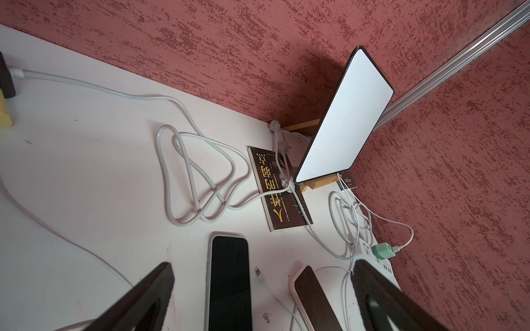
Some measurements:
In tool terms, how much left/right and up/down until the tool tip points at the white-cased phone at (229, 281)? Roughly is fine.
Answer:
Left: 52 mm, then down: 196 mm
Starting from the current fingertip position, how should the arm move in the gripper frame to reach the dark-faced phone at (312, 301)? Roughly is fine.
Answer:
Right: 97 mm, then down: 298 mm, then forward: 147 mm
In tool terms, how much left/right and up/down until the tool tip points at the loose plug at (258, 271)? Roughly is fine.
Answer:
Left: 8 mm, then down: 225 mm
